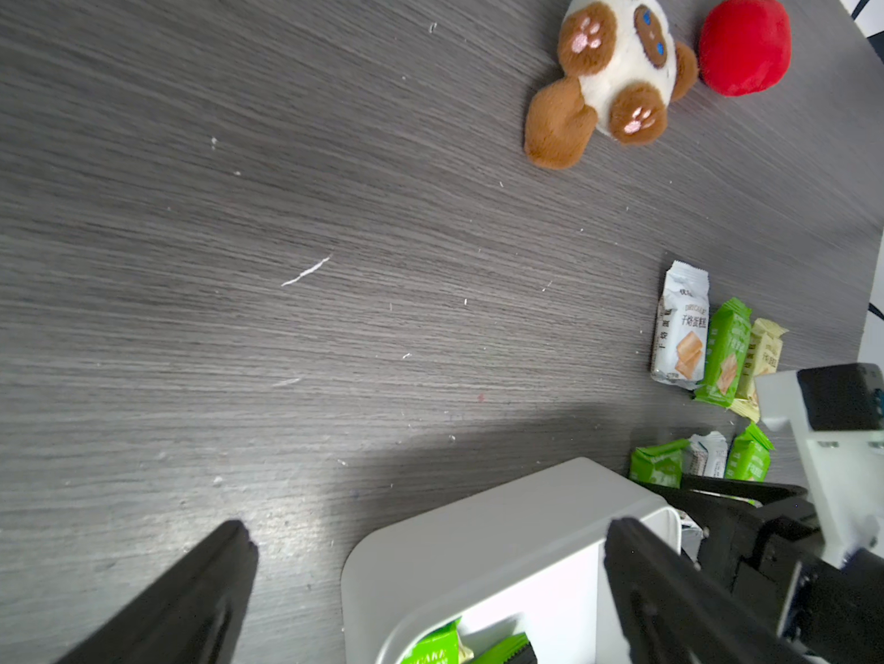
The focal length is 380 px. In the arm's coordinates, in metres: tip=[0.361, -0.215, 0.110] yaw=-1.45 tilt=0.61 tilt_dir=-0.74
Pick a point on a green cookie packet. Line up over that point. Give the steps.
Green cookie packet: at (750, 454)
Where the gripper would land: (324, 430)
Gap right in the image ≈ 0.378 m
Gap up in the image ≈ -0.076 m
Image right, in the arm's axes = (cos(yaw), sin(yaw)) = (cos(-1.45), sin(-1.45)) = (0.121, -0.993)
Image up, in the arm's axes = (-sin(yaw), cos(yaw)) = (0.993, 0.121)
Move = gap right × image right + gap up × image up = 0.378 × (0.121, -0.993) + (-0.076) × (0.993, 0.121) = (-0.030, -0.385) m
Goal = tip + move = (0.361, -0.215) + (-0.030, -0.385) = (0.331, -0.600) m
Length of the move = √((-0.030)² + (-0.385)²) = 0.386 m
Lined up before the move (within 0.02 m)? 0.386 ≥ 0.02, so no
